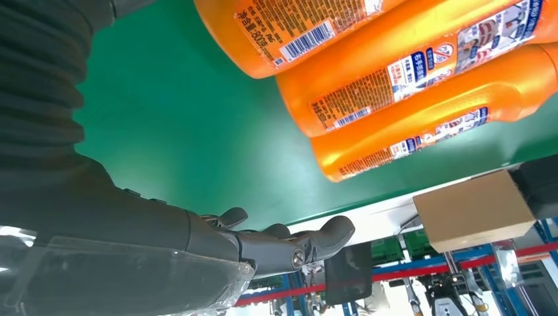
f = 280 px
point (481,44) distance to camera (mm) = 186
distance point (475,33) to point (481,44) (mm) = 12
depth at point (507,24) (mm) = 178
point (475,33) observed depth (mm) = 179
